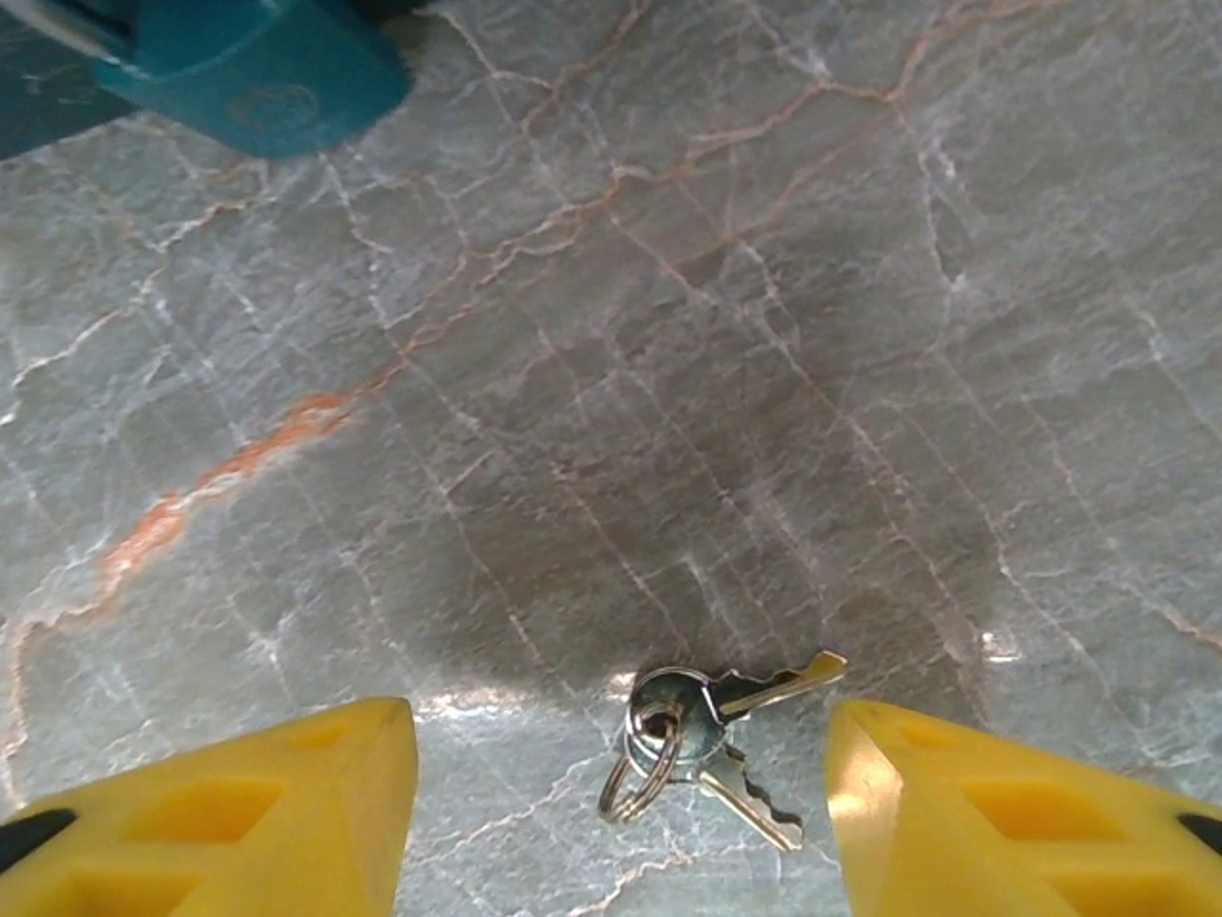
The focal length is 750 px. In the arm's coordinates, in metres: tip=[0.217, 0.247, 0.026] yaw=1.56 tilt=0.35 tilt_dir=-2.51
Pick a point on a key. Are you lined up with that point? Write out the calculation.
Key: pixel (736, 696)
Spot straight below the gripper: (639, 686)
Error right in the picture ≈ 0.014 m
Error up in the picture ≈ 0.000 m
Picture right, in the arm's axes = (cos(yaw), sin(yaw)) = (cos(1.56), sin(1.56)) = (0.011, 1.000)
Picture up, in the arm's axes = (-sin(yaw), cos(yaw)) = (-1.000, 0.011)
Move = error right * picture right + error up * picture up = 0.014 * (0.011, 1.000) + 0.000 * (-1.000, 0.011) = (0.000, 0.014) m
Goal = tip + move = (0.217, 0.247) + (0.000, 0.014) = (0.217, 0.261) m
Distance to move = sqrt(0.000^2 + 0.014^2) = 0.014 m
Lined up (within 0.02 m)? 0.014 < 0.02, so yes
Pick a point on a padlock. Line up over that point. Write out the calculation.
Padlock: pixel (277, 77)
Spot straight below the gripper: (639, 686)
Error right in the picture ≈ -0.037 m
Error up in the picture ≈ 0.078 m
Picture right, in the arm's axes = (cos(yaw), sin(yaw)) = (cos(1.56), sin(1.56)) = (0.011, 1.000)
Picture up, in the arm's axes = (-sin(yaw), cos(yaw)) = (-1.000, 0.011)
Move = error right * picture right + error up * picture up = -0.037 * (0.011, 1.000) + 0.078 * (-1.000, 0.011) = (-0.078, -0.036) m
Goal = tip + move = (0.217, 0.247) + (-0.078, -0.036) = (0.139, 0.211) m
Distance to move = sqrt((-0.078)^2 + (-0.036)^2) = 0.086 m
Lined up already (within 0.02 m)? 0.086 >= 0.02, so no
